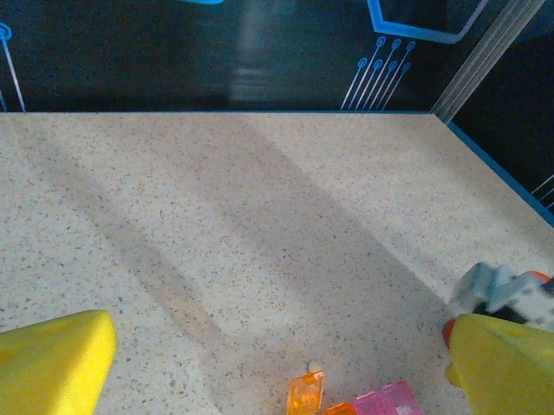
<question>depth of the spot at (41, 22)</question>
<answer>35.9 centimetres.</answer>
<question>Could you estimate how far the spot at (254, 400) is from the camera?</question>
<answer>26.7 centimetres.</answer>
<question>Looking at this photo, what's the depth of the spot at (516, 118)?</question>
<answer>64.6 centimetres.</answer>
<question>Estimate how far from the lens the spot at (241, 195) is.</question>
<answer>41.2 centimetres.</answer>
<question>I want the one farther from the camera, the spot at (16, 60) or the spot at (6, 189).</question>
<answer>The spot at (16, 60).</answer>
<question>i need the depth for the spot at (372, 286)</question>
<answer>37.7 centimetres.</answer>
